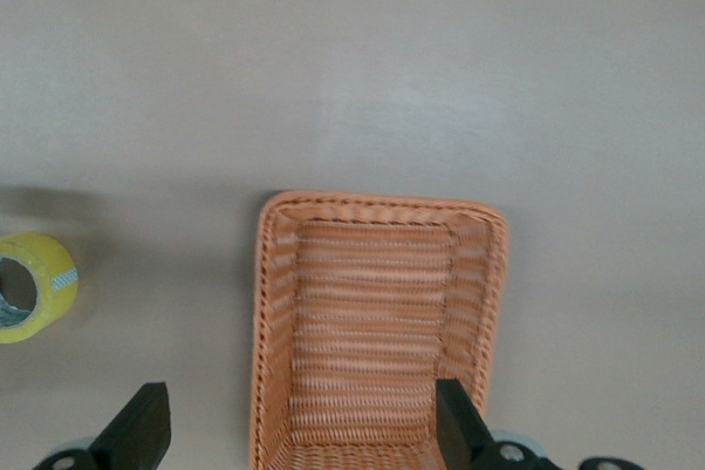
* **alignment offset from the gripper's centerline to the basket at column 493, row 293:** Right 17.5 centimetres; down 4.5 centimetres.
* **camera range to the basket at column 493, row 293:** 45.6 centimetres.
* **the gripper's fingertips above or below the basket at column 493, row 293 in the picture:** Below.
